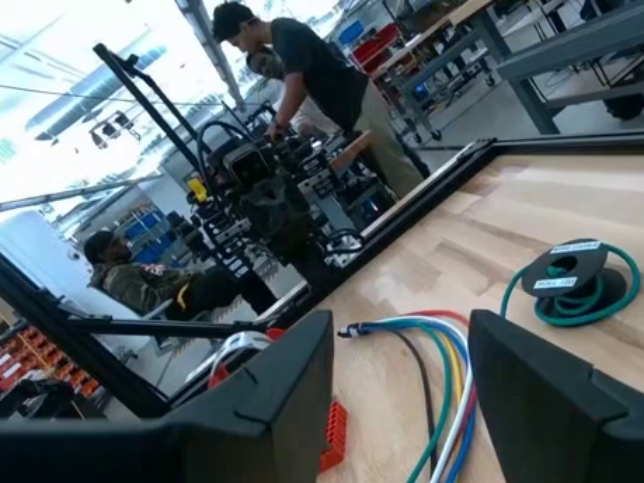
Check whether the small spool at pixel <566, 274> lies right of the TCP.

yes

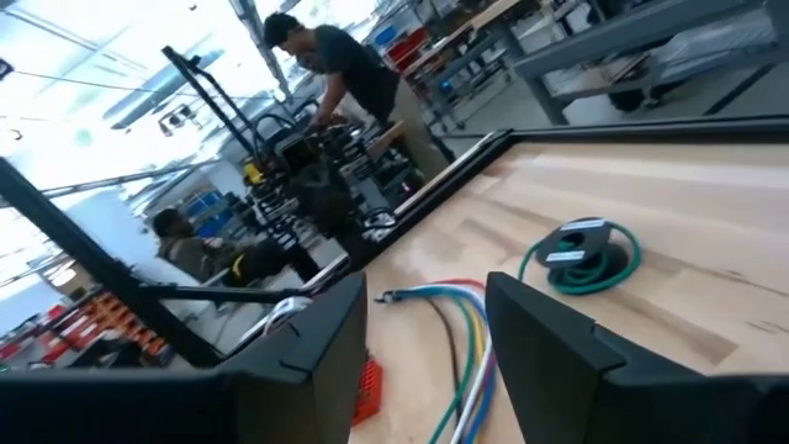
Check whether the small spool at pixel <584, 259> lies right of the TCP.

yes

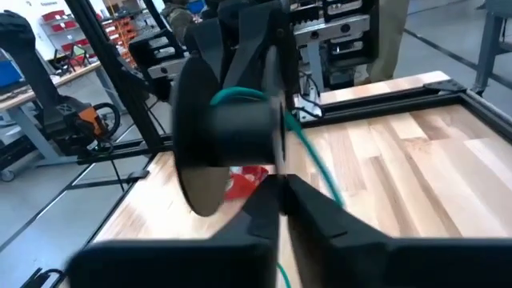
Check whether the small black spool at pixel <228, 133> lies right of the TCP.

no

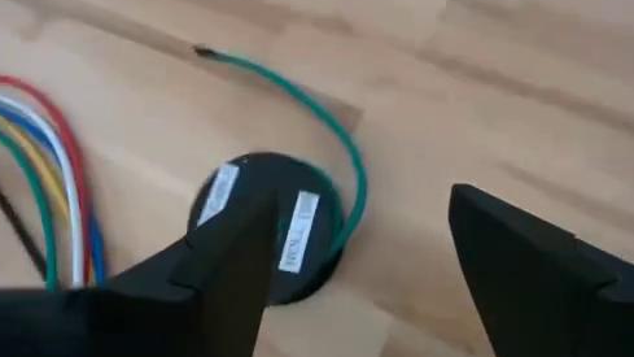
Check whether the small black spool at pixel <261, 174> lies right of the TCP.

no

